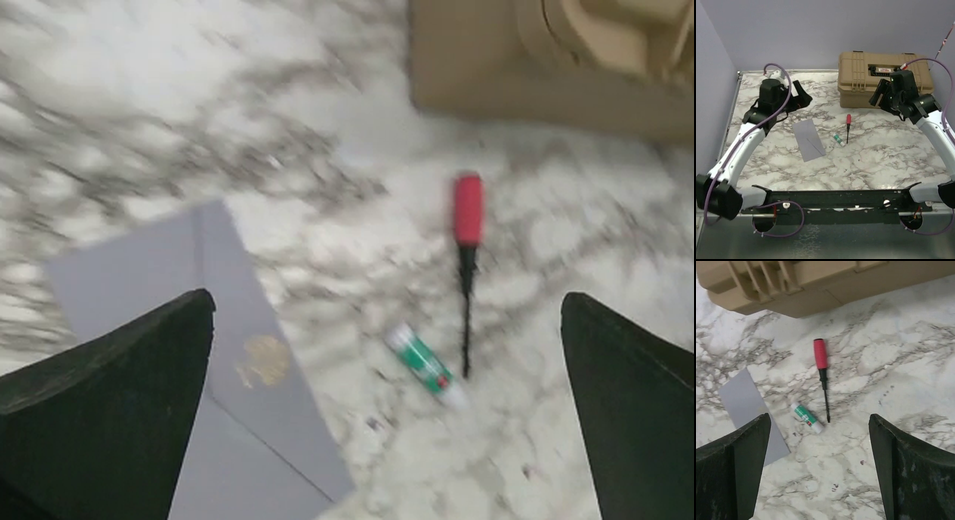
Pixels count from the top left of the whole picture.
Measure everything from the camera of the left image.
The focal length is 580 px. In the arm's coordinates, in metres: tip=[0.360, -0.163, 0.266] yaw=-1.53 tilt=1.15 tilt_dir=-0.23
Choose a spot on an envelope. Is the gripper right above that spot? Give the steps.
Envelope: at (253, 389)
Going straight down, the gripper lands at: (194, 332)
Error right in the picture ~ 0.040 m
Error up in the picture ~ -0.035 m
Picture right, in the arm's axes = (cos(yaw), sin(yaw)) = (cos(-1.53), sin(-1.53)) = (0.041, -0.999)
Picture up, in the arm's axes = (-sin(yaw), cos(yaw)) = (0.999, 0.041)
Move = error right * picture right + error up * picture up = 0.040 * (0.041, -0.999) + (-0.035) * (0.999, 0.041) = (-0.033, -0.041) m
Goal = tip + move = (0.360, -0.163) + (-0.033, -0.041) = (0.327, -0.204) m
Length of the move = sqrt((-0.033)**2 + (-0.041)**2) = 0.053 m
Lined up (within 0.02 m)? 0.053 >= 0.02, so no
